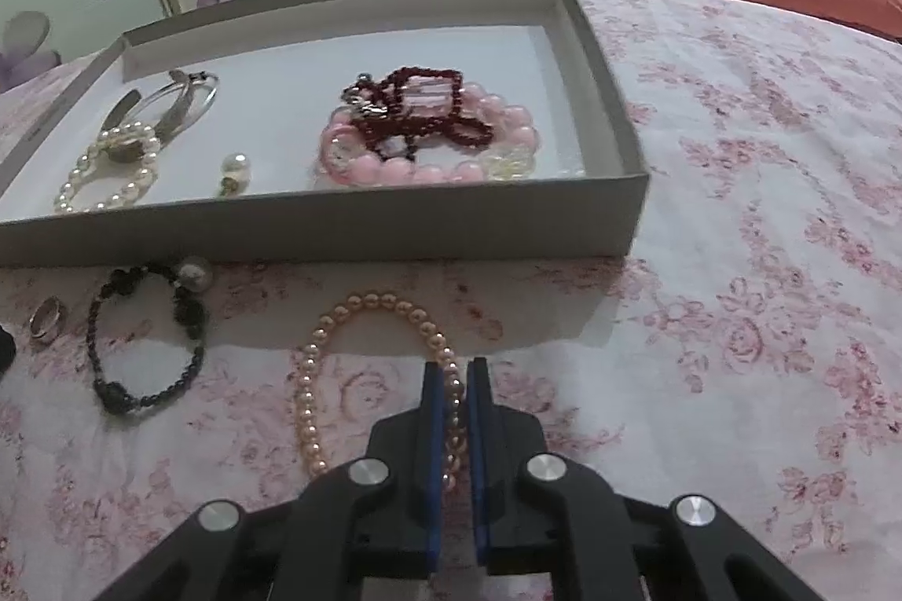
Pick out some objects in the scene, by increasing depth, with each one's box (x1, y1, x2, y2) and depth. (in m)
1. black beaded bracelet: [86, 263, 207, 416], 0.149 m
2. silver ring: [28, 296, 68, 346], 0.157 m
3. pink beaded bracelet: [319, 82, 541, 187], 0.179 m
4. pearl earring: [219, 153, 251, 197], 0.186 m
5. dark red beaded bracelet: [342, 67, 495, 161], 0.196 m
6. white pearl bracelet: [53, 121, 163, 214], 0.198 m
7. silver bangle: [107, 69, 218, 163], 0.228 m

